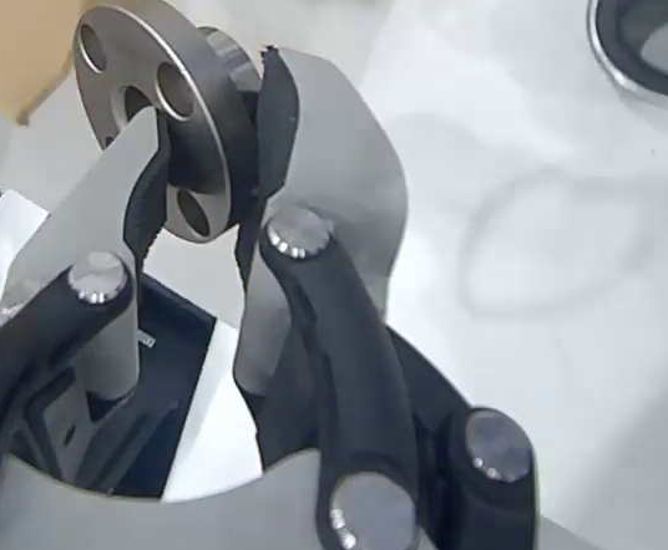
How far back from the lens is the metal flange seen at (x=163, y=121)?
115 mm
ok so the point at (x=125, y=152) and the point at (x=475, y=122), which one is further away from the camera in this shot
the point at (x=475, y=122)
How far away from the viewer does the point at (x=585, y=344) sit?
278 mm
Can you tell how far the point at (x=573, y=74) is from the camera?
249 mm
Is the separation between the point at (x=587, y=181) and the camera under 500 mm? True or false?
true
